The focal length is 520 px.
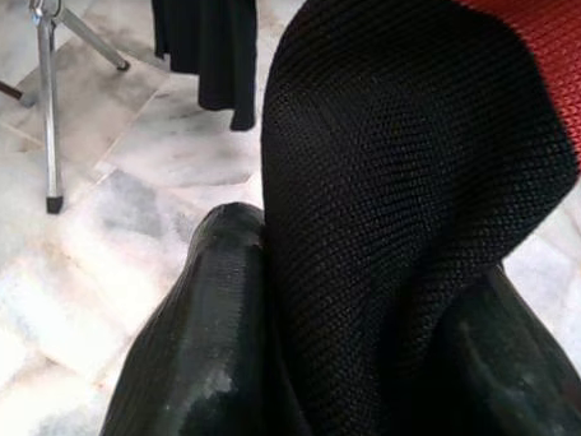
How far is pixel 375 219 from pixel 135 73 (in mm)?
1235

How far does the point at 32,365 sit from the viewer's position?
0.78 meters

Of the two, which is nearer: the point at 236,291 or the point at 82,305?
the point at 236,291

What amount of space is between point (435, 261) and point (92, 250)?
91.1 centimetres

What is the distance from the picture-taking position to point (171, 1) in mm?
826

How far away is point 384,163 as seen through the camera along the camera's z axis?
0.06m

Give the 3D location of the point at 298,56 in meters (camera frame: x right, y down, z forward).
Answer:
(0.001, -0.021, 0.066)

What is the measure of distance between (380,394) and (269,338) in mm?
15

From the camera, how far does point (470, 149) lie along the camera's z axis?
60mm

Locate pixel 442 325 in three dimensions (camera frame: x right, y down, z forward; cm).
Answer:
(1.8, 1.3, 6.0)

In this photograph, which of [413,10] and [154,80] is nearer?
[413,10]

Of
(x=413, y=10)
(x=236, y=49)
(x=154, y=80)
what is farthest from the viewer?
(x=154, y=80)

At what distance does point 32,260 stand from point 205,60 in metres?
0.45

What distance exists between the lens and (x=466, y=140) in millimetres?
60

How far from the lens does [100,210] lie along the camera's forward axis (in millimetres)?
943

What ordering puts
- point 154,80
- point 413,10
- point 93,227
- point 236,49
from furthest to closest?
point 154,80, point 93,227, point 236,49, point 413,10

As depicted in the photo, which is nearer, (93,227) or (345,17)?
(345,17)

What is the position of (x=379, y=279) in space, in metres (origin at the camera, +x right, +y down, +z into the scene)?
(0.010, 0.007, 0.060)

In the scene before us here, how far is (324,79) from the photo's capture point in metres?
0.07

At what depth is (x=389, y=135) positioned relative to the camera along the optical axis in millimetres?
61

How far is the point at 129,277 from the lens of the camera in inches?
34.31

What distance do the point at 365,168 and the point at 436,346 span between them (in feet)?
0.07
